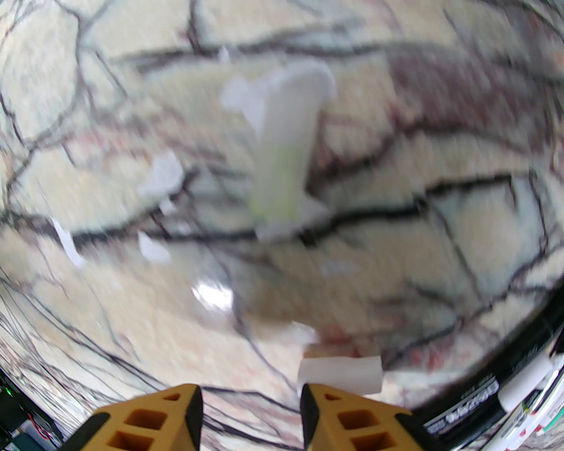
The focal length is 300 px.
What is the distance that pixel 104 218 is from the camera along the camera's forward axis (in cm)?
11.7

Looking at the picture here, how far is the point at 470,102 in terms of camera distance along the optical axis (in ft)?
0.219

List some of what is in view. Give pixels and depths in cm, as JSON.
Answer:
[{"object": "stubby white cylinder", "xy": [339, 373], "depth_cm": 9.3}]

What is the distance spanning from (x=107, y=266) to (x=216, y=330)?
0.191 ft

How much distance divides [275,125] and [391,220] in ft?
0.152

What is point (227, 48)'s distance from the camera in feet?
0.278

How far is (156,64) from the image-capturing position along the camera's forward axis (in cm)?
9.3

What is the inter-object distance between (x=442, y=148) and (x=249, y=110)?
0.205ft

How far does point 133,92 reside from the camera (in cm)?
9.8

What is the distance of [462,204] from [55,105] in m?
0.178

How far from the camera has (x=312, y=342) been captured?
10.4 centimetres

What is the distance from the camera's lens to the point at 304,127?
84 millimetres

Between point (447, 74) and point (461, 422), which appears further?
point (461, 422)

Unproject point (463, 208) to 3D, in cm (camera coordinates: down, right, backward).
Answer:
(-0.6, 6.7, -7.7)

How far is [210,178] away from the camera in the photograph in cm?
9.8

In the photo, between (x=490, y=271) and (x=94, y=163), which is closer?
(x=490, y=271)

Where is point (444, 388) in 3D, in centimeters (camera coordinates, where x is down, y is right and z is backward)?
(7.0, 8.4, -9.3)
